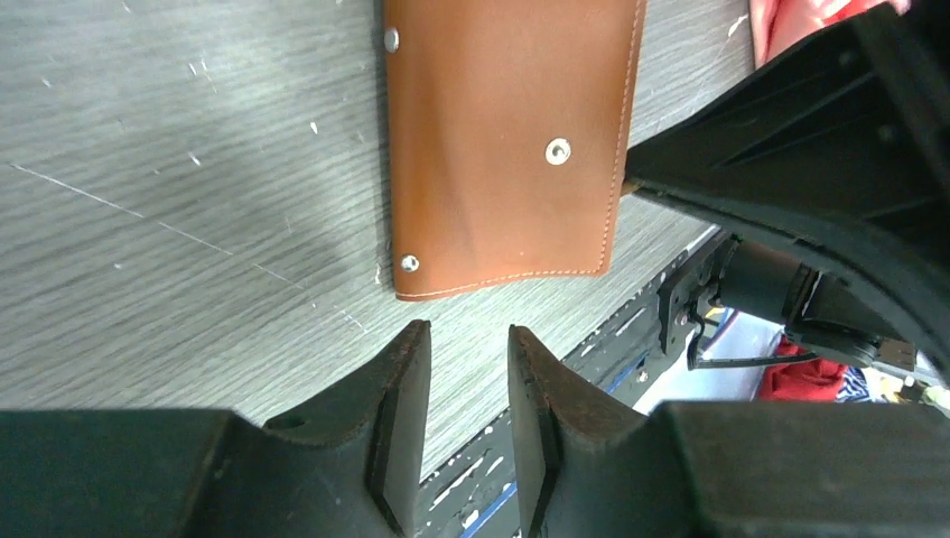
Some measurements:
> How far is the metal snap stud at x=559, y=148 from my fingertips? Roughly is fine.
approx. 7 cm
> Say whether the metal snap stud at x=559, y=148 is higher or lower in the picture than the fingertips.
higher
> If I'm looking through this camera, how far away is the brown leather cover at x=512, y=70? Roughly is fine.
approx. 15 cm
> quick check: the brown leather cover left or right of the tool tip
right
